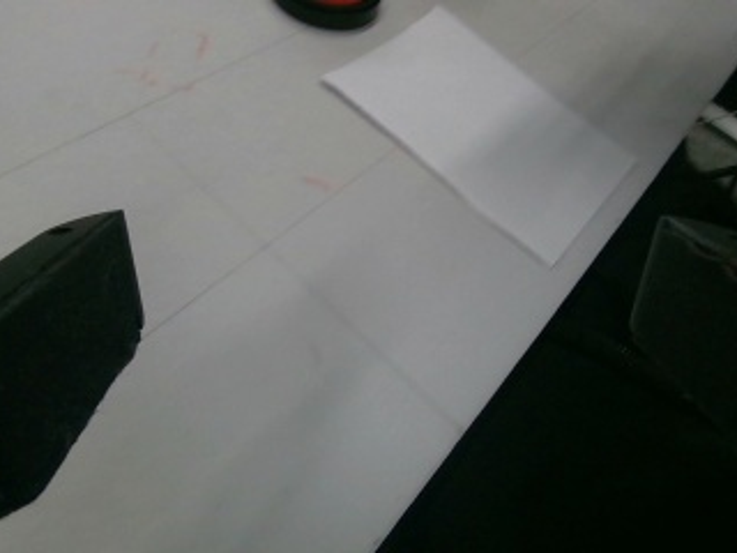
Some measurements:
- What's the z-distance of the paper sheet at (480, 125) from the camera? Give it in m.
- 0.274 m
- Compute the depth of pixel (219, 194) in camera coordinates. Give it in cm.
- 21.3 cm
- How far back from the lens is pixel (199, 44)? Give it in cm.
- 25.4 cm
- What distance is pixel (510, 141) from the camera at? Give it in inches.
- 10.8 in
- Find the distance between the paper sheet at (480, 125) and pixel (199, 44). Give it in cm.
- 15.5 cm
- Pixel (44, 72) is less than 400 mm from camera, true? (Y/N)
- Y
